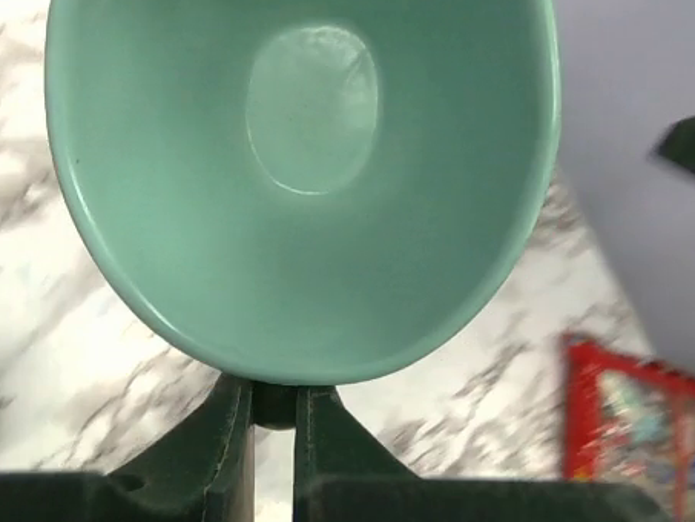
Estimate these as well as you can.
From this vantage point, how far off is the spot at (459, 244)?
About 5.0 in

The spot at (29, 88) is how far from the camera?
About 16.1 in

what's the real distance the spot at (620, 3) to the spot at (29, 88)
About 20.9 in

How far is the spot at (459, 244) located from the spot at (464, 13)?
About 1.9 in

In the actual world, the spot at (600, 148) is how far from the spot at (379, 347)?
About 24.3 in

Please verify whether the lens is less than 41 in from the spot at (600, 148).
Yes

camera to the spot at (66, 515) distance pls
About 1.2 in

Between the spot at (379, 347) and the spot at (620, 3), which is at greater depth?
The spot at (620, 3)

